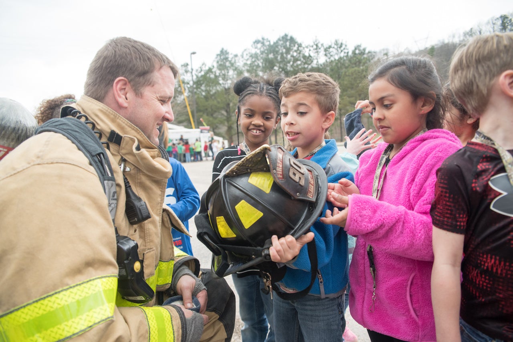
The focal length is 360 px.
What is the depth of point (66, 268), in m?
0.73
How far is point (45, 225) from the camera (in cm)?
73.6
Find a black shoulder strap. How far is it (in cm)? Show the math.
Pixel: (89, 150)
Edge pixels: (62, 118), (115, 212)
Span in pixels = √((115 − 62)² + (212 − 118)²) = 108 px
Physical span ≈ 26.4 cm
Depth = focal length × physical span / span in pixels = 360 × 26.4 / 108 = 88.0 cm
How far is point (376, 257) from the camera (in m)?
1.09
